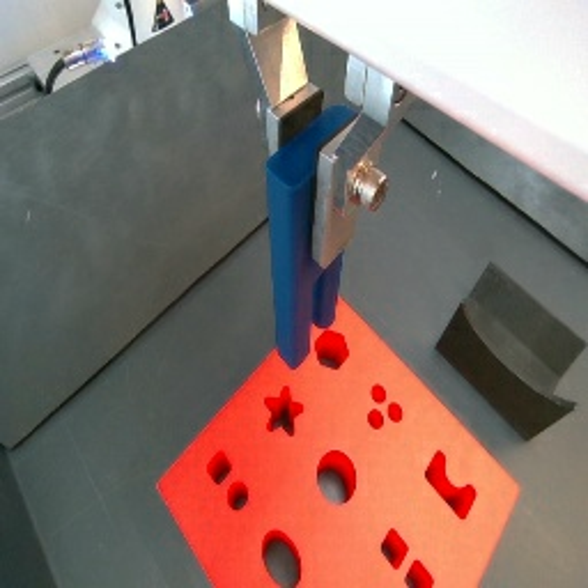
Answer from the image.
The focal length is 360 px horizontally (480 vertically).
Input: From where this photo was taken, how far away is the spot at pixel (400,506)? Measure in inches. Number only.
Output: 12.2
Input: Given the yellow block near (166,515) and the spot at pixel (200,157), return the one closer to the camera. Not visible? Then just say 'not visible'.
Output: not visible
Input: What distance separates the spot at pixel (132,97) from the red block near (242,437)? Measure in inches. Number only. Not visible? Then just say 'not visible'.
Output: 11.9
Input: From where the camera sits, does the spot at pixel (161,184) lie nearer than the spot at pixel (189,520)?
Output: no
